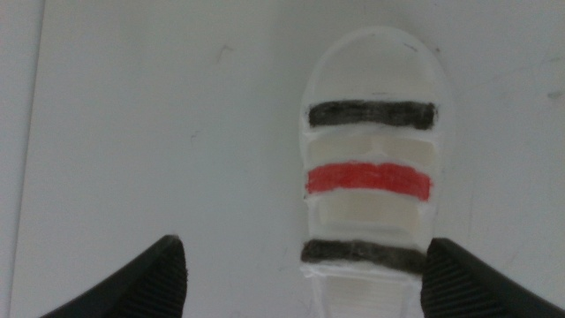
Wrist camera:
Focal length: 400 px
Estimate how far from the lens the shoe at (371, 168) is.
Its depth is about 12.1 centimetres.
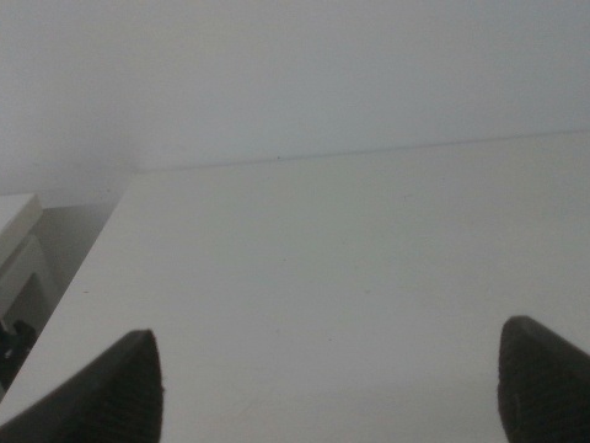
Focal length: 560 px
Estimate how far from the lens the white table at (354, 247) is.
Its depth is about 46.1 centimetres.
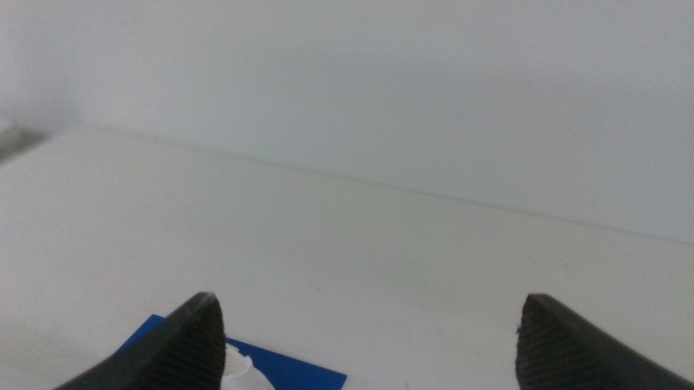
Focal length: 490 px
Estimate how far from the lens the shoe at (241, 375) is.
Its depth is about 36.9 centimetres.
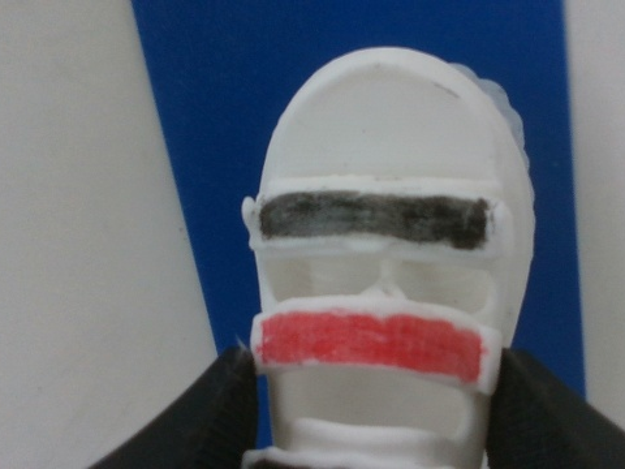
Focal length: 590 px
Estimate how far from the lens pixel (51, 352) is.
Its depth is about 15.4 centimetres.
